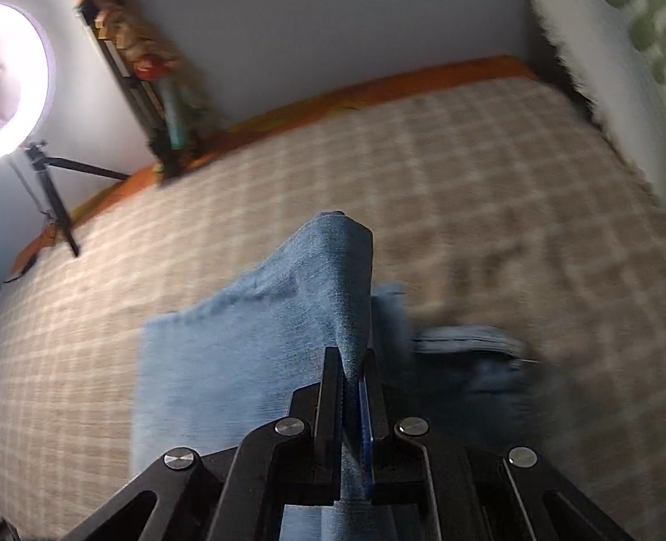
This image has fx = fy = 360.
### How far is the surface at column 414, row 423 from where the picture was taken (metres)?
0.077 metres.

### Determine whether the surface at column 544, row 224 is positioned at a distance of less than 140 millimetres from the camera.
No.

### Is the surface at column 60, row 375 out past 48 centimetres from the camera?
No.

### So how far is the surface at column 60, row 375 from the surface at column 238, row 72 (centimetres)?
45.8 centimetres.

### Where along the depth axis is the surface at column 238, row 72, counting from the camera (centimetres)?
42.7 centimetres.

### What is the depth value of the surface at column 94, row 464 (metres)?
0.245 metres.

